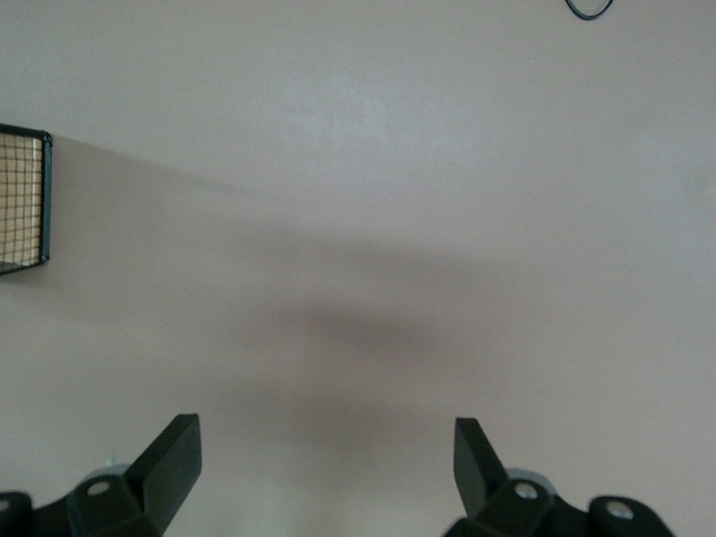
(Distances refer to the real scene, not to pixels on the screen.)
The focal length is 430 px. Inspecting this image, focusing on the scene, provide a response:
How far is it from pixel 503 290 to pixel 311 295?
23.7 cm

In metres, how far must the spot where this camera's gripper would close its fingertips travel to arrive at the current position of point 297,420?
0.440

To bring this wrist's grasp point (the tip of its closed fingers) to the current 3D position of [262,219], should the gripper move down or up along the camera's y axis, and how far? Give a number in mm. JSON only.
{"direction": "up", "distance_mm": 120}

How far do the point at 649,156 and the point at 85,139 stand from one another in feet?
2.153

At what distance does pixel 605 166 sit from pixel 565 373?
26.0 centimetres

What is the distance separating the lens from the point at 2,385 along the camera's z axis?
1.880 feet

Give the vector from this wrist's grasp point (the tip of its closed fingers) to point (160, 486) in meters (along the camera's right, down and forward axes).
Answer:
(-0.045, 0.000, -0.044)

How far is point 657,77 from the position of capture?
18.77 inches

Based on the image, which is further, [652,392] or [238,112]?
[652,392]

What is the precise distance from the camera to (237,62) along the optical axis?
0.482 metres

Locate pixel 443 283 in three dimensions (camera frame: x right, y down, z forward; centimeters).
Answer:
(10.1, 1.6, 53.1)

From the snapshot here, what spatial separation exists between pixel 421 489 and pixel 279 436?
209mm

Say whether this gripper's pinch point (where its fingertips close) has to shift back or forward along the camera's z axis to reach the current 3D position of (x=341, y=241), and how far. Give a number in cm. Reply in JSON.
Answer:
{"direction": "forward", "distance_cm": 35.8}

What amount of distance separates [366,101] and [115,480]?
45.4 cm

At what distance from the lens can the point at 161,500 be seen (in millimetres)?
121

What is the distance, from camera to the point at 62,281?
541 millimetres

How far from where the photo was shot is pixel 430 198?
0.509 metres

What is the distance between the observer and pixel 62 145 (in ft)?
1.659

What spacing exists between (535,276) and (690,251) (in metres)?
0.188

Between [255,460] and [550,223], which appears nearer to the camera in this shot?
[550,223]

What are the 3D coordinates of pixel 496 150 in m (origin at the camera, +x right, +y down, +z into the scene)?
(0.156, -0.138, 0.497)

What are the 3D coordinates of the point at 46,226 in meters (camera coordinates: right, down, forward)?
(-0.382, -0.053, 0.521)

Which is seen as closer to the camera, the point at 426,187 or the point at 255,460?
the point at 426,187

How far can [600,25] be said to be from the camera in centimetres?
46.7

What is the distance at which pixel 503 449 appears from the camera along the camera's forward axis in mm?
578
